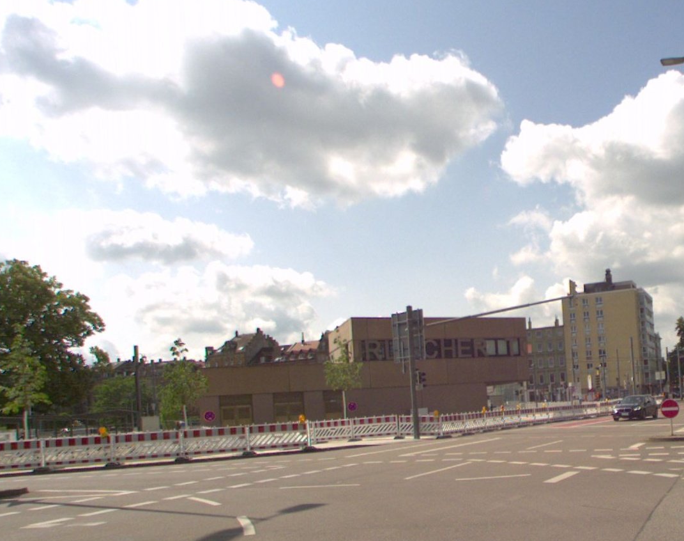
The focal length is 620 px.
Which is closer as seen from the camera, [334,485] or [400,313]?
[334,485]

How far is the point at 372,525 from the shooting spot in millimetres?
7438

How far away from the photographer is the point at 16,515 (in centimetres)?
1148

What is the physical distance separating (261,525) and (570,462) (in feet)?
24.1

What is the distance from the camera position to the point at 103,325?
83.0 meters

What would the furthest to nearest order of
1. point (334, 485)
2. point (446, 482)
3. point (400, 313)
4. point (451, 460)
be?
point (400, 313) > point (451, 460) > point (334, 485) > point (446, 482)

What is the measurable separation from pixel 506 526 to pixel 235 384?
34.9 metres

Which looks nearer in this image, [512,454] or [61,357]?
[512,454]

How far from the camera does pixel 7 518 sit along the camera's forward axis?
36.4 ft

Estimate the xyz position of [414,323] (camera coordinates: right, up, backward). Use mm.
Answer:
(3442, -2365, -29782)

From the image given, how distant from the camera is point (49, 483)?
18318 mm

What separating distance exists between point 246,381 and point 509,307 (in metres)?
19.7

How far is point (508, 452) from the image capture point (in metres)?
16.2

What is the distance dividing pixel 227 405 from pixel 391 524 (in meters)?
34.1

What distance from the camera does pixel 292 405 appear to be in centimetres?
4101

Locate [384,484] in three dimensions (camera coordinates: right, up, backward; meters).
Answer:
(0.74, -3.83, -11.28)

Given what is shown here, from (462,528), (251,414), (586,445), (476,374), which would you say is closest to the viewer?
(462,528)

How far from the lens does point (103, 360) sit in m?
84.7

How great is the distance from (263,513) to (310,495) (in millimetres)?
1445

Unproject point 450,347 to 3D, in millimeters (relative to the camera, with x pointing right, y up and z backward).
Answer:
(7515, -5083, -43273)

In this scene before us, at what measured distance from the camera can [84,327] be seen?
82.7 meters

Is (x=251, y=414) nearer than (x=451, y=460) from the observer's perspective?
No

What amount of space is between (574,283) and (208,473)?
16.1 m
